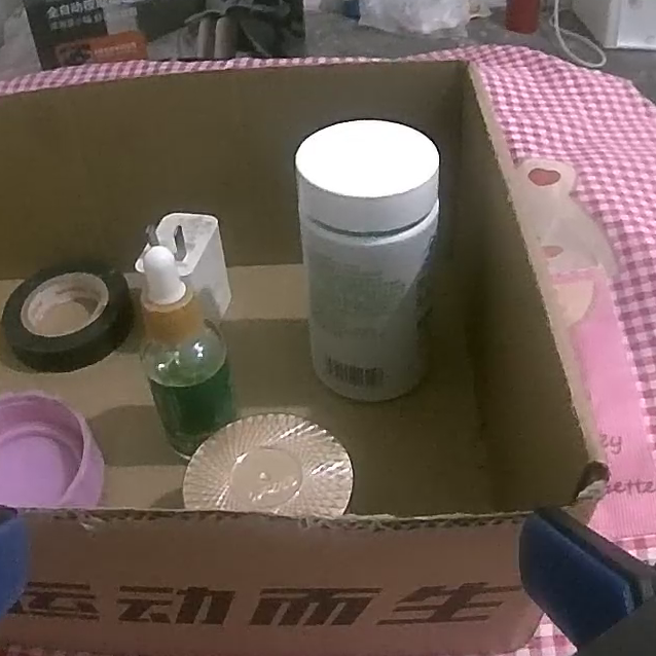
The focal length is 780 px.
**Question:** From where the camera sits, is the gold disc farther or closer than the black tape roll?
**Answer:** closer

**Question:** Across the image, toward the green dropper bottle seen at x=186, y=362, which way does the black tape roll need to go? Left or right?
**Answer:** right

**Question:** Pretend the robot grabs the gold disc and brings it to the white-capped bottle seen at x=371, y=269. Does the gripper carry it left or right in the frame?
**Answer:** right

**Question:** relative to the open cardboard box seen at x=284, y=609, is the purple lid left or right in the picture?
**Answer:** left

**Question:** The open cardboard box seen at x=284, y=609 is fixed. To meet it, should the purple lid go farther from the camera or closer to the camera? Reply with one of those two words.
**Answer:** closer

